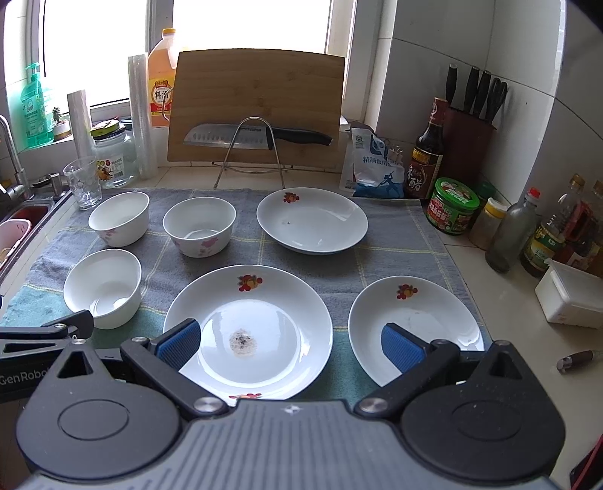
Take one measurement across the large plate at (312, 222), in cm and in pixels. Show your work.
True size ≈ 17.9 cm
Edges: (257, 217), (367, 224)
Apparent size = √((367 - 257)² + (224 - 217)²) = 110 px
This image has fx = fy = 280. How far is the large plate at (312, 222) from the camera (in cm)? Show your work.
Distance = focal length × true size / apparent size = 280 × 17.9 / 110 = 45.6 cm
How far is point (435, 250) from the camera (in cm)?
46.1
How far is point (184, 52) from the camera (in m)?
0.442
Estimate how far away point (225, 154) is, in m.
0.530
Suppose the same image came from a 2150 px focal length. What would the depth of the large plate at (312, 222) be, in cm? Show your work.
Distance = focal length × true size / apparent size = 2150 × 17.9 / 110 = 349.9 cm
